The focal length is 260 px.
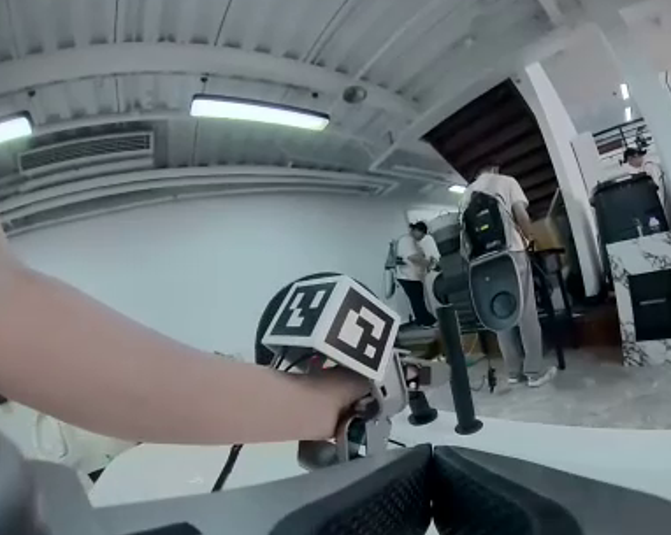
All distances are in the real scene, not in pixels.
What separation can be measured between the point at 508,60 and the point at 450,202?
462.3 cm

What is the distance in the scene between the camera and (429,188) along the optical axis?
21.776 feet

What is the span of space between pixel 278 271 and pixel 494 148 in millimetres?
4479

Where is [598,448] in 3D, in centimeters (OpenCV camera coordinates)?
(42.1, 31.3, 23.6)

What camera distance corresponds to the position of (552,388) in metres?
1.652

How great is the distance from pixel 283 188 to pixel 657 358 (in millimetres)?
5696

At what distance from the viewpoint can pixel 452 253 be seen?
3.889m

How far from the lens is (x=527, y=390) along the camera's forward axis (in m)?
1.830

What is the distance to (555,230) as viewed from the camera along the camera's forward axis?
8.186 ft

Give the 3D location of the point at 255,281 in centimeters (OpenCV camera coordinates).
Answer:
(-135.3, 22.1, 468.5)

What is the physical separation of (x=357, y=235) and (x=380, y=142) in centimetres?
188.2

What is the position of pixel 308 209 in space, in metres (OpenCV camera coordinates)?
(-0.541, -1.110, 5.322)

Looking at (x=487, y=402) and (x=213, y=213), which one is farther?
(x=213, y=213)

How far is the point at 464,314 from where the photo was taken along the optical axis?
3706 millimetres

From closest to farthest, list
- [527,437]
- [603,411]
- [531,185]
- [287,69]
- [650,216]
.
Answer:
[527,437] → [603,411] → [650,216] → [287,69] → [531,185]

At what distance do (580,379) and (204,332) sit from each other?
4.986 meters

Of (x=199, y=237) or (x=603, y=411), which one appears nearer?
(x=603, y=411)

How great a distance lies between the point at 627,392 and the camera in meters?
1.036

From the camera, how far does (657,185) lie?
1542mm

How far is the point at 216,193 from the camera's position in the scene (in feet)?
14.987

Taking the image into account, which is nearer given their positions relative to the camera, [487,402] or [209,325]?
[487,402]

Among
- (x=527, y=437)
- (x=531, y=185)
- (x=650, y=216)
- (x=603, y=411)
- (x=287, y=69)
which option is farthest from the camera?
(x=531, y=185)

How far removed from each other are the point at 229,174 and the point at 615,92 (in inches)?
310.04
